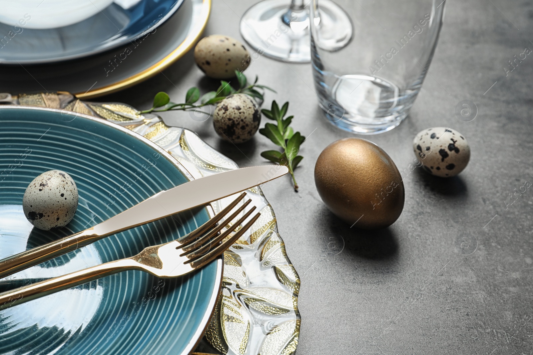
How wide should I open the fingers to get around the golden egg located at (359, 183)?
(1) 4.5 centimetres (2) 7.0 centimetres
(1) 4.5 centimetres

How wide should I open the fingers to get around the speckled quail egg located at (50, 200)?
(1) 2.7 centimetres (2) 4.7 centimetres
(1) 2.7 centimetres

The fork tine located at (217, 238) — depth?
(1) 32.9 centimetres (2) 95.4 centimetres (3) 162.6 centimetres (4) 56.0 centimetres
(1) 32.9 centimetres

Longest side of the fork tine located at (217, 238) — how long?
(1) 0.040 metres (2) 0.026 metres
(1) 0.040 metres

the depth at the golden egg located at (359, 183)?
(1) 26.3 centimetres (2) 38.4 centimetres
(2) 38.4 centimetres

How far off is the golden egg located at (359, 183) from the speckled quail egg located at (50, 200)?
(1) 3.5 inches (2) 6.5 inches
(2) 6.5 inches

